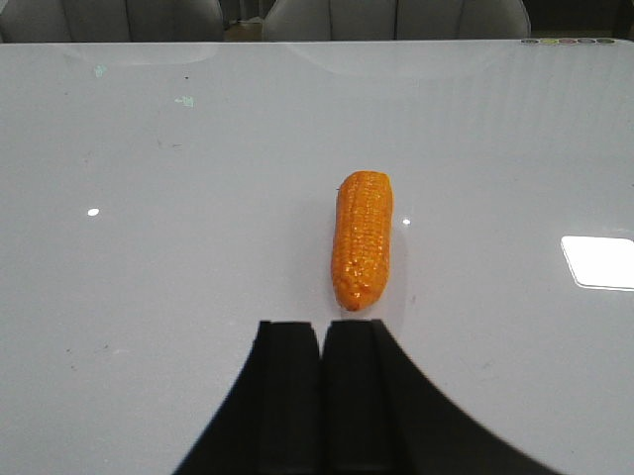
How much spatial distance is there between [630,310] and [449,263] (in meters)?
0.12

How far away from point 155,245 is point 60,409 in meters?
0.14

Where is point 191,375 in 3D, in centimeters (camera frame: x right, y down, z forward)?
(-7.2, 8.9, 29.0)

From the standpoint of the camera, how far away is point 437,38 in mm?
921

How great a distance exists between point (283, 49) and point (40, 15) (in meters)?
0.62

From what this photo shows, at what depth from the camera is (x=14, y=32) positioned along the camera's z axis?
1.03m

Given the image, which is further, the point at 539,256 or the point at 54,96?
the point at 54,96

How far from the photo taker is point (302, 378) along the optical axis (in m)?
0.09

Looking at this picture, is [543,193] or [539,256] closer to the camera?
[539,256]

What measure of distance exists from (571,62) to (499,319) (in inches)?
20.74

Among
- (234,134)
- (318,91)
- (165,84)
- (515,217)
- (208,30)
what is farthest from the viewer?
(208,30)

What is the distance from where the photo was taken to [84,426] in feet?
0.88

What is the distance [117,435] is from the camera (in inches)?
10.32

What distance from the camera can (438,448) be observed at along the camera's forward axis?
70mm

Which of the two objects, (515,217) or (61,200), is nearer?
(515,217)

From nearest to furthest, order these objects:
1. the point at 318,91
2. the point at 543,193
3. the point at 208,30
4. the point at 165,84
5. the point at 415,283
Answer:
the point at 415,283
the point at 543,193
the point at 318,91
the point at 165,84
the point at 208,30

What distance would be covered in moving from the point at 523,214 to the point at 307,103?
1.017 feet

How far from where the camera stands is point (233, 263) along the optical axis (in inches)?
14.52

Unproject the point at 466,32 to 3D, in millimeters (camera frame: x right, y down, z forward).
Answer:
(275, -350, 887)

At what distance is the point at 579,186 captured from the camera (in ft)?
1.42

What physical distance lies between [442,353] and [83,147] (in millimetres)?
438

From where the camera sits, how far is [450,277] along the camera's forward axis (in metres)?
0.35

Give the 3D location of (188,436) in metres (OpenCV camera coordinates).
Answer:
(-0.066, 0.111, 0.259)
